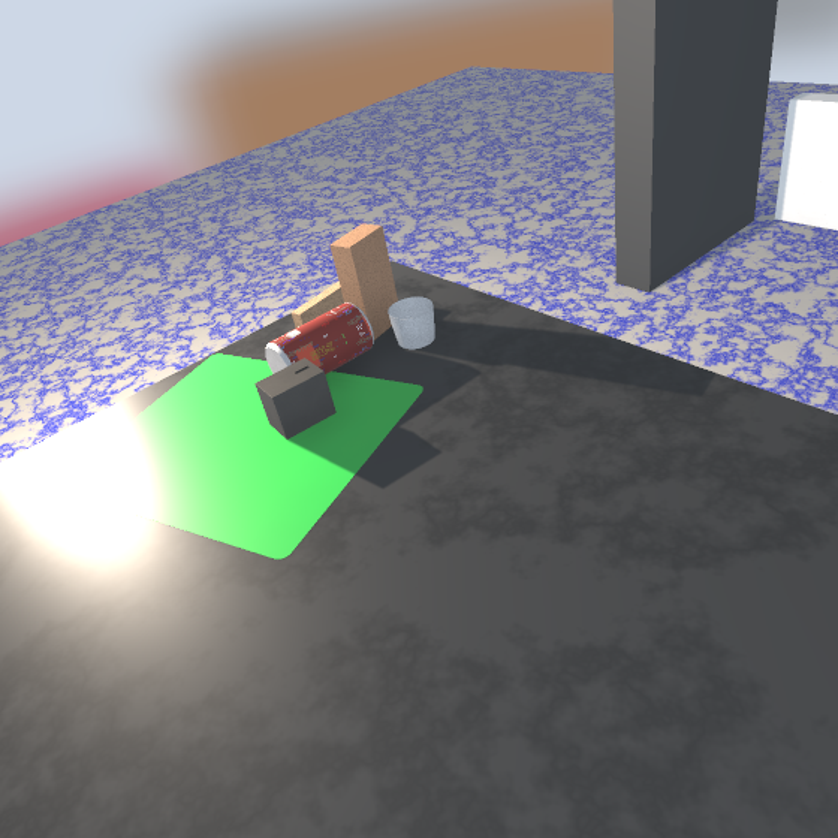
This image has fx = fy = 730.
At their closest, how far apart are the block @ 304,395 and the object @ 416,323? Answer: 13.0 centimetres
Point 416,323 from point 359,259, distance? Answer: 10.5 centimetres
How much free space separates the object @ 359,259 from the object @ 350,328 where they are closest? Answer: 0.7 centimetres
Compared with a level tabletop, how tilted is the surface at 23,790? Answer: 0 degrees
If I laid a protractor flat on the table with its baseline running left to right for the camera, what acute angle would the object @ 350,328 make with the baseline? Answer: 40 degrees
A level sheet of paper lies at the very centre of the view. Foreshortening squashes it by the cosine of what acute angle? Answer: 54 degrees
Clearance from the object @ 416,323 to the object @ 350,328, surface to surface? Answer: 2.6 centimetres
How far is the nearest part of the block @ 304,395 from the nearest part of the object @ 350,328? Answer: 1.2 centimetres
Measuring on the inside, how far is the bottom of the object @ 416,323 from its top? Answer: 4.2 centimetres
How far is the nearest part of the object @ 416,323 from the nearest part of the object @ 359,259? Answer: 2.5 centimetres
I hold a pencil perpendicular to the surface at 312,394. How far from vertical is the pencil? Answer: 90 degrees
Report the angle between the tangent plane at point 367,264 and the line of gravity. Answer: 0 degrees
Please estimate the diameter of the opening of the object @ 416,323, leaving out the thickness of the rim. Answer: 5.5 centimetres
